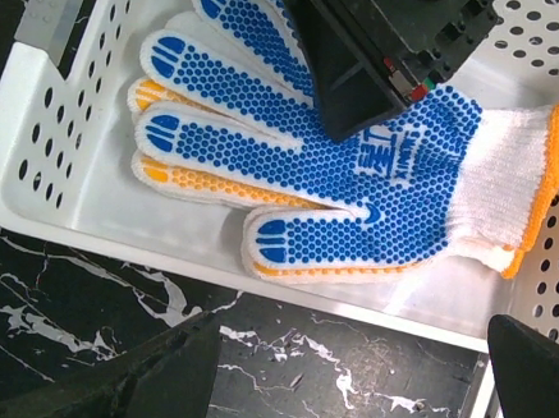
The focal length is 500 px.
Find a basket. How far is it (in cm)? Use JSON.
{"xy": [49, 174], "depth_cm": 20.7}
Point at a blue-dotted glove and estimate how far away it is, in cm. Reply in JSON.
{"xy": [452, 178], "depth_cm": 27.0}
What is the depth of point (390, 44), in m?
0.168
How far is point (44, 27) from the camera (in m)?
0.178
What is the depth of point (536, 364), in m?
0.111
